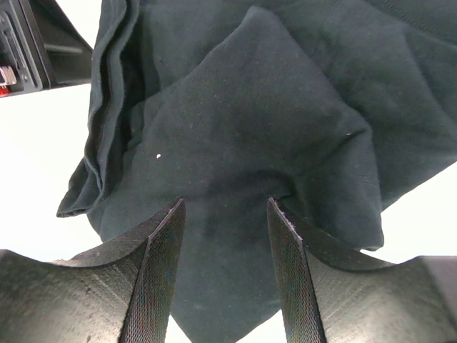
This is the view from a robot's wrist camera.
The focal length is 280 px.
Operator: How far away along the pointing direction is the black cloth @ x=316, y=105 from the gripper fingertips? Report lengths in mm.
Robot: 37 mm
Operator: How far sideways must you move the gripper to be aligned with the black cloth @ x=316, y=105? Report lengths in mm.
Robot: Right 48 mm
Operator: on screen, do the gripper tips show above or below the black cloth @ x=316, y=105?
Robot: Below
